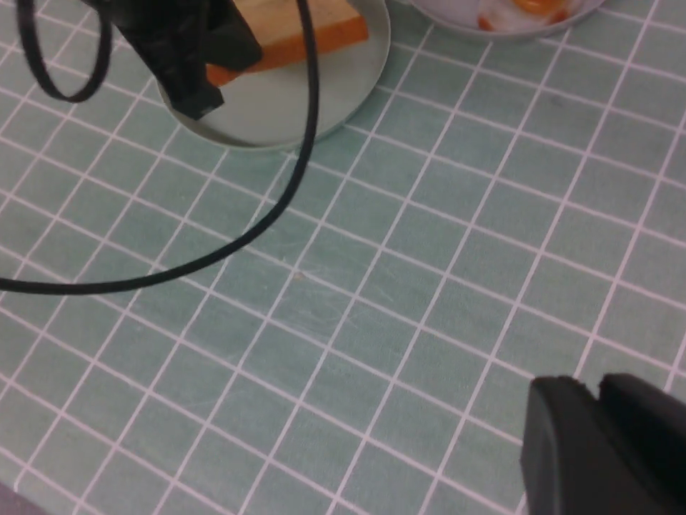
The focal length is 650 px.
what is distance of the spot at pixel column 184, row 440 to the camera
16.7 in.

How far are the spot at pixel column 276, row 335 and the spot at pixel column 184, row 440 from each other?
3.6 in.

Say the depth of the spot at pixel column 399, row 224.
18.0 in.

